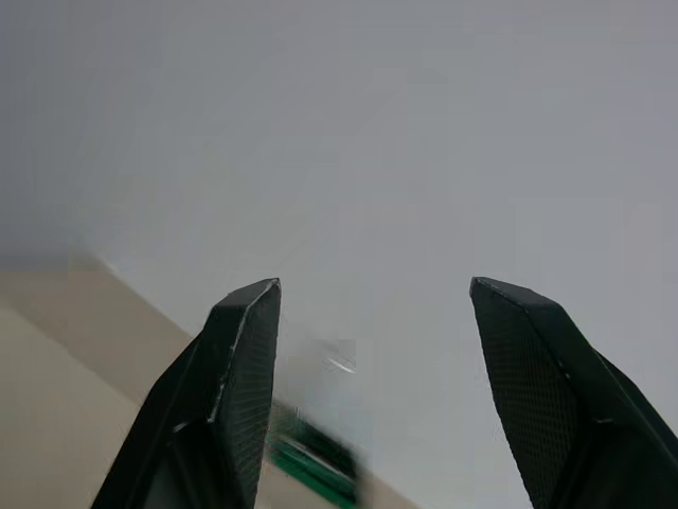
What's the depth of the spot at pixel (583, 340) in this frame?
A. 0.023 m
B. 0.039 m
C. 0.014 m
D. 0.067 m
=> D
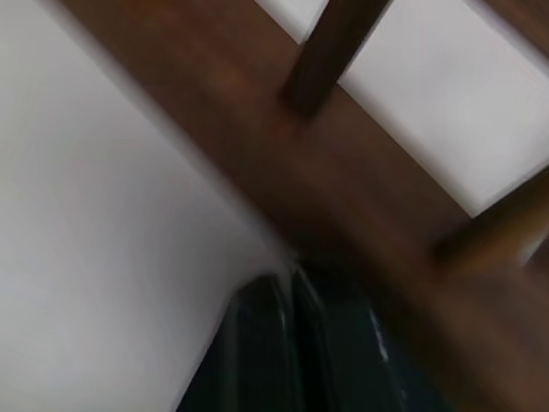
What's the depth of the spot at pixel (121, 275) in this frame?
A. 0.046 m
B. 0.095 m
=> B
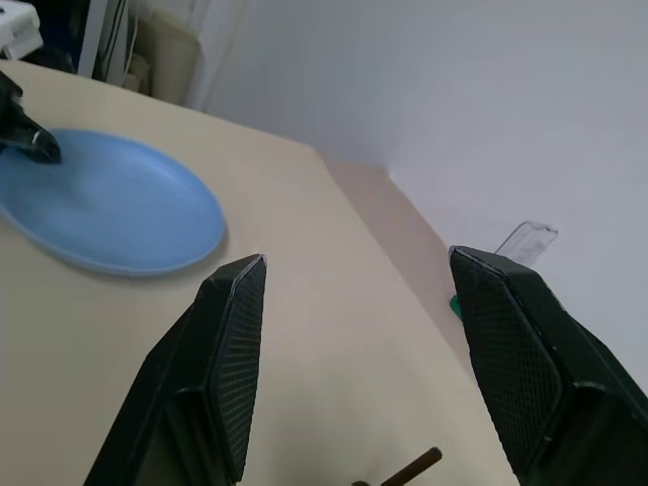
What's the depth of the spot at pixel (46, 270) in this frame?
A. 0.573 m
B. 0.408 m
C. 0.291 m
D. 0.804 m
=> C
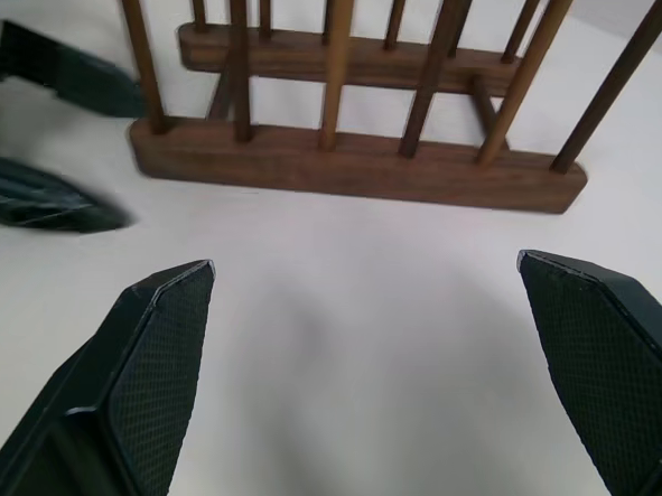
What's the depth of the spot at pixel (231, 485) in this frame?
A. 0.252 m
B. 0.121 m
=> B
